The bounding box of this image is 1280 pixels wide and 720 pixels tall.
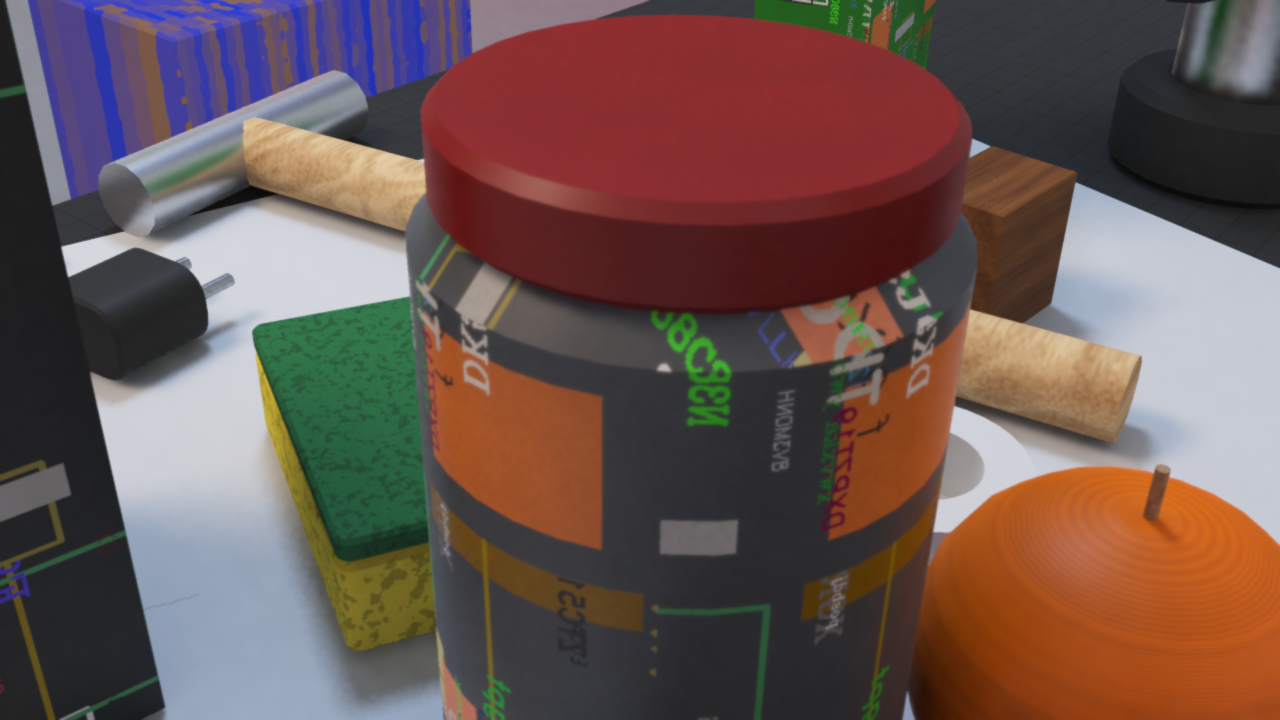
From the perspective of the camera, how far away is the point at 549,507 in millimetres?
180

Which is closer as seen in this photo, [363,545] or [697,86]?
[697,86]

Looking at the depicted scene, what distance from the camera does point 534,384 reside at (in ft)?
0.563

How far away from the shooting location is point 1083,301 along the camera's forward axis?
1.448 ft

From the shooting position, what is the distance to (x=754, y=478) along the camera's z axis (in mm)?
173

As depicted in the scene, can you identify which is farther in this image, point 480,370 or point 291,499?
point 291,499

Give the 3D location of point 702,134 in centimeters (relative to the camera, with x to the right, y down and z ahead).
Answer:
(0.8, -2.9, 17.6)

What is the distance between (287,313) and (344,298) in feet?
0.062

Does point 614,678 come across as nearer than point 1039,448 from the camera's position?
Yes

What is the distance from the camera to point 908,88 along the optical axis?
19.2 cm

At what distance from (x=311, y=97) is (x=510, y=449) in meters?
0.373

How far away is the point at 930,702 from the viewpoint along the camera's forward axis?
0.240 metres

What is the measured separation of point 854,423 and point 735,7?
22.42 inches

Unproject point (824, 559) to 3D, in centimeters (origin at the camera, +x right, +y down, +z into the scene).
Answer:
(2.5, 2.7, 18.4)

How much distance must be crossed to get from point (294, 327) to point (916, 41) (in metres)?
0.267

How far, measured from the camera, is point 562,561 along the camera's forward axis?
7.24 inches

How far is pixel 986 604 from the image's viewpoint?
0.756 feet
